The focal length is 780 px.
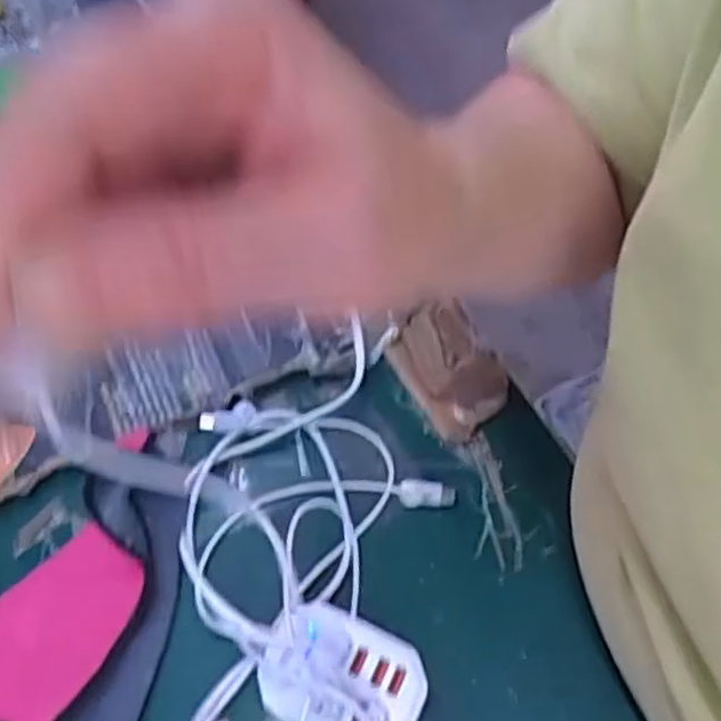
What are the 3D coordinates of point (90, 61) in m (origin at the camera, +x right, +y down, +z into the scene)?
(-0.047, -0.052, 0.134)

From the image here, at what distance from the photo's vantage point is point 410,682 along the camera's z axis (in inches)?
13.71

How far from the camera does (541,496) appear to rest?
41.3 centimetres

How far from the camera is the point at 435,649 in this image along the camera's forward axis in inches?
14.99

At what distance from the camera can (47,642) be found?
37.2 centimetres

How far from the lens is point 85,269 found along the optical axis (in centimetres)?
13.0

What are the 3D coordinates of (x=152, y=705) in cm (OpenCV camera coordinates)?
(-9.9, 16.4, 36.8)

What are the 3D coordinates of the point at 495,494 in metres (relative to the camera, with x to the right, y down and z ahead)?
(0.072, 0.072, 0.418)

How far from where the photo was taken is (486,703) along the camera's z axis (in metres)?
0.370

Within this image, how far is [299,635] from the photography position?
0.359 meters

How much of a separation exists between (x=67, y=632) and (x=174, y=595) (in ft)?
0.170

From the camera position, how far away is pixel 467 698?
370mm

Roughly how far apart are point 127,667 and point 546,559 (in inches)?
8.44

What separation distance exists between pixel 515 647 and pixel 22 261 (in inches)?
12.92

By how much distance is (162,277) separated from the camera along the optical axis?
0.136 meters
